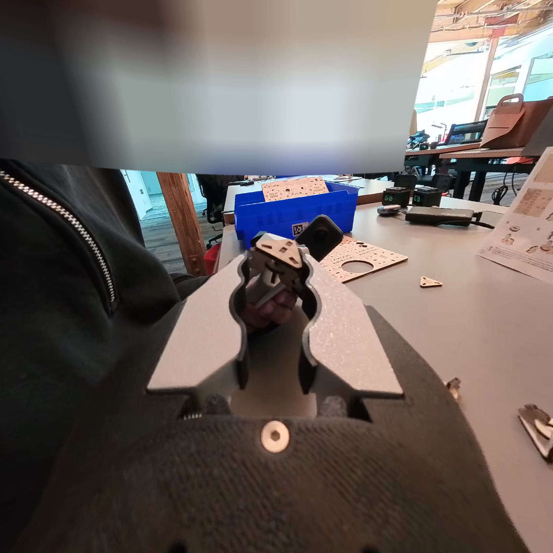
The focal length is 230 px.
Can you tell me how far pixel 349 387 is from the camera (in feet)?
0.21

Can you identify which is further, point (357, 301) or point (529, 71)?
point (529, 71)

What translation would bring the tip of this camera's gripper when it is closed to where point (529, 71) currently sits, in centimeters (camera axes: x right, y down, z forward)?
(510.6, -411.1, 452.4)

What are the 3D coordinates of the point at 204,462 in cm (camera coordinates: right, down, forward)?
(-1.4, 3.7, 4.6)

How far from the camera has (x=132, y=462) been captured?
0.05 meters

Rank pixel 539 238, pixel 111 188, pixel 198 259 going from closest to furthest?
pixel 111 188, pixel 539 238, pixel 198 259

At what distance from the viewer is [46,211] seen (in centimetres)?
14.5

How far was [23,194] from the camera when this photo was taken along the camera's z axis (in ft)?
0.45

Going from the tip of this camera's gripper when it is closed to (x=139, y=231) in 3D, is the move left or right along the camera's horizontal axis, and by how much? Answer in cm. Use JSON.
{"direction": "left", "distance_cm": 16.1}

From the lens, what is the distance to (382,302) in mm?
309

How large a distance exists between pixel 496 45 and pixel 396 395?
26.990ft

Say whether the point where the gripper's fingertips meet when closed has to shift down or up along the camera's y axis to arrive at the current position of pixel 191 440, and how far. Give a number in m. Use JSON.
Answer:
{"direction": "down", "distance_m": 0.049}

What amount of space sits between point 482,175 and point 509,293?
2434mm

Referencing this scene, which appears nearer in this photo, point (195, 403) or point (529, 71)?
point (195, 403)

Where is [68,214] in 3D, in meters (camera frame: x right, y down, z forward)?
(-0.141, -0.042, 0.157)

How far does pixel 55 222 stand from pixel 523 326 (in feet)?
1.38

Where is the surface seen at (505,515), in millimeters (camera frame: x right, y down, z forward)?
(43, 44, 43)

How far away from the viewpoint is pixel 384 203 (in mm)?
772

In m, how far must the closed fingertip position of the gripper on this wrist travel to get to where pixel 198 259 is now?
2.00

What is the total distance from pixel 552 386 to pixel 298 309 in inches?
9.25

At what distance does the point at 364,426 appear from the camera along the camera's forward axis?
0.05 m

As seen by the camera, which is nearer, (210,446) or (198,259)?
(210,446)

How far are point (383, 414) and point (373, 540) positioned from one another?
0.080 ft

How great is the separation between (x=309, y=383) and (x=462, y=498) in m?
0.04

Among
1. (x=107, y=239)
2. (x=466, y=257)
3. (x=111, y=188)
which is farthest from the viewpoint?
(x=466, y=257)

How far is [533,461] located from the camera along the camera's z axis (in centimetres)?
14.6

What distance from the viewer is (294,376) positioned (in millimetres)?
222
